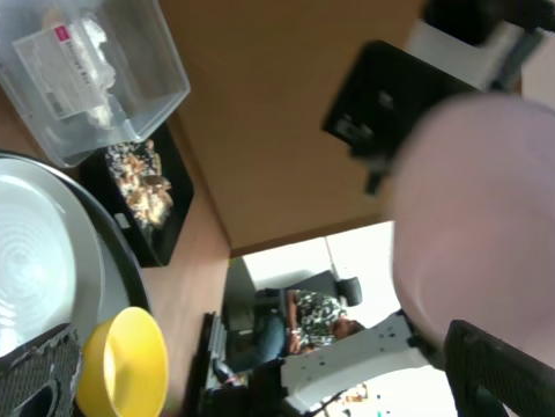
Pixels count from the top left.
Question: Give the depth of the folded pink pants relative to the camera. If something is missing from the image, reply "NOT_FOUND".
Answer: NOT_FOUND

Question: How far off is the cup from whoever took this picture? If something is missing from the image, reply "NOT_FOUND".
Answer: 11.5 centimeters

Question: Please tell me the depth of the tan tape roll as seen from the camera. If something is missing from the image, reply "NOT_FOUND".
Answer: NOT_FOUND

